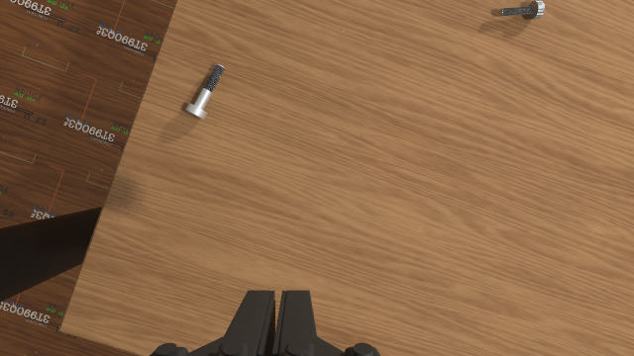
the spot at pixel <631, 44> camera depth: 0.33 m
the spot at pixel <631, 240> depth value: 0.34 m
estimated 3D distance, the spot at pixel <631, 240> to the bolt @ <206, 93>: 0.38 m
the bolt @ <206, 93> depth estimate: 0.29 m
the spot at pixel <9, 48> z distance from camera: 0.96 m
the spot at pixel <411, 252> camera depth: 0.32 m
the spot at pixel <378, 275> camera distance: 0.32 m
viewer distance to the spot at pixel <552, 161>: 0.33 m
